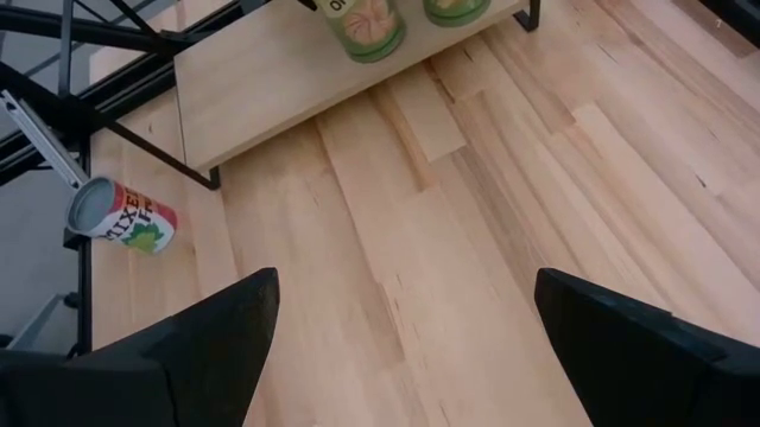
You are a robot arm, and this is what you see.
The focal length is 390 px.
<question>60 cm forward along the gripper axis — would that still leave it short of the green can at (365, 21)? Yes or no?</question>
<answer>no</answer>
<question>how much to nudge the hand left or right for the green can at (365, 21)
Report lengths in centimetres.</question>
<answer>left by 2.3 cm</answer>
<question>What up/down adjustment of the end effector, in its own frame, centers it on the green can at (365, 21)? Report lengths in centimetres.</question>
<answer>up by 10.2 cm</answer>
